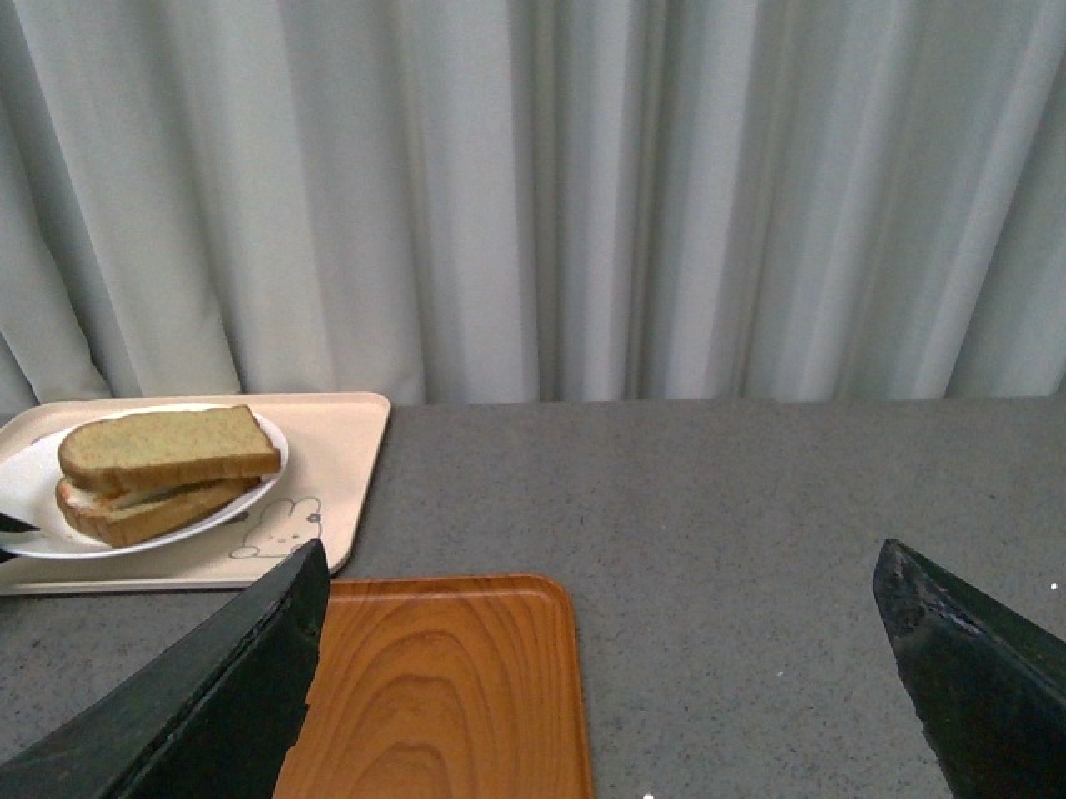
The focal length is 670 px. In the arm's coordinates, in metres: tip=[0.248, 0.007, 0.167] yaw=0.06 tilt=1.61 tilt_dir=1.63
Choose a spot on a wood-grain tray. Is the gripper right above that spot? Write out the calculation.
Wood-grain tray: at (445, 694)
Where the gripper would land: below the image
Error right in the image ≈ -0.069 m
Error up in the image ≈ 0.195 m
Image right, in the arm's axes = (cos(yaw), sin(yaw)) = (cos(0.06), sin(0.06)) = (0.998, 0.060)
Image up, in the arm's axes = (-sin(yaw), cos(yaw)) = (-0.060, 0.998)
Move = error right × image right + error up × image up = -0.069 × (0.998, 0.060) + 0.195 × (-0.060, 0.998) = (-0.081, 0.190) m
New position = tip + move = (0.248, 0.007) + (-0.081, 0.190) = (0.167, 0.197) m
Distance to move = √((-0.081)² + 0.190²) = 0.207 m
Lined up (within 0.02 m)? 0.207 ≥ 0.02, so no
